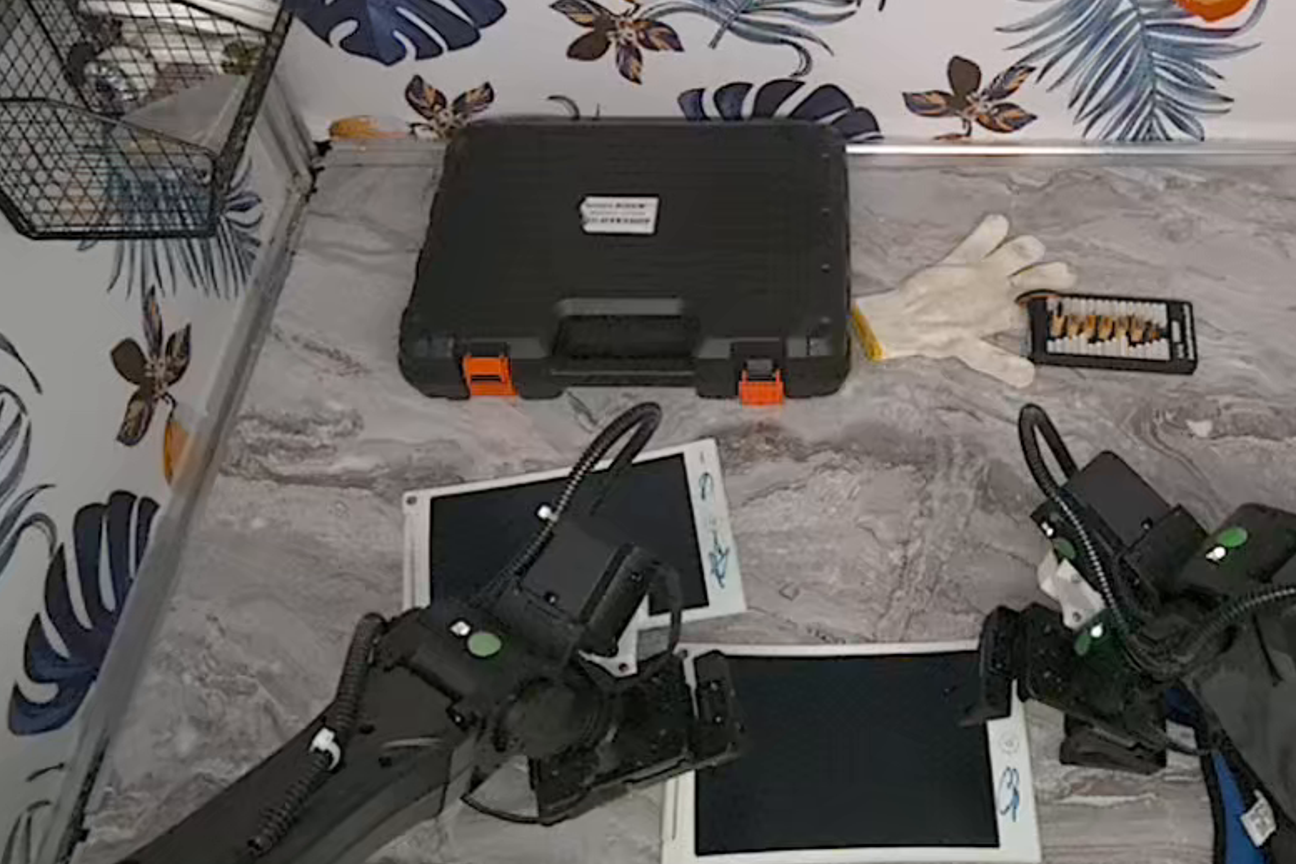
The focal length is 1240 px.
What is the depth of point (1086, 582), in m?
0.71
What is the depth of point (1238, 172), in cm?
123.9
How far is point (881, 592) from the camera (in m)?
0.95
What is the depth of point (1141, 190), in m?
1.22
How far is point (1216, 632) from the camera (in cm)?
62.3
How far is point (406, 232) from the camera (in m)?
1.18
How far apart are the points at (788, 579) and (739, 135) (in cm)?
49.3
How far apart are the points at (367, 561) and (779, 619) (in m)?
0.32
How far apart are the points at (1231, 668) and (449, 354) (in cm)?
64.9
